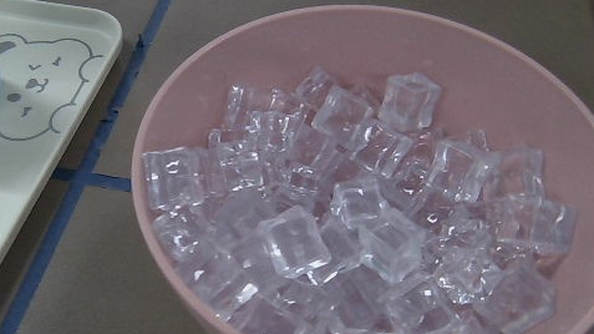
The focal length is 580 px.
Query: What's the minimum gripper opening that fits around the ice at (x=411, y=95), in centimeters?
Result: Something like 2.7 centimeters.
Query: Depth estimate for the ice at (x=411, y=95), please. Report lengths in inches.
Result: It's about 11.8 inches away.
